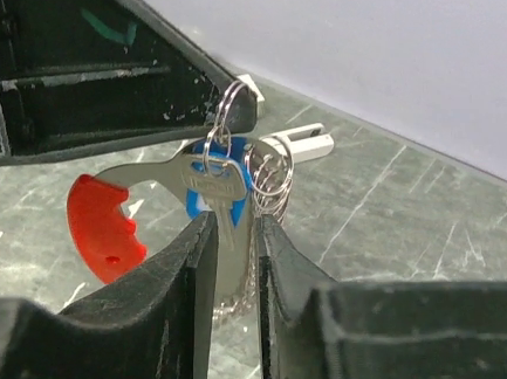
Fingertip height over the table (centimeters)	31.5
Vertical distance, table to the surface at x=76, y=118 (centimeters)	32.7
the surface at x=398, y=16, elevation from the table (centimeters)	16.0
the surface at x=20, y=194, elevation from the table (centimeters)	0.0
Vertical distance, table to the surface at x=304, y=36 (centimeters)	7.9
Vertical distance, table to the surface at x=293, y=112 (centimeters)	0.0
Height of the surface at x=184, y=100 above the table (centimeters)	33.1
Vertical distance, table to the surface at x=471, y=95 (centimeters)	9.8
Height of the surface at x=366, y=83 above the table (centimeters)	4.8
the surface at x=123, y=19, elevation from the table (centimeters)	35.4
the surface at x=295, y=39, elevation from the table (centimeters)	6.9
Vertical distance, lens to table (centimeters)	43.8
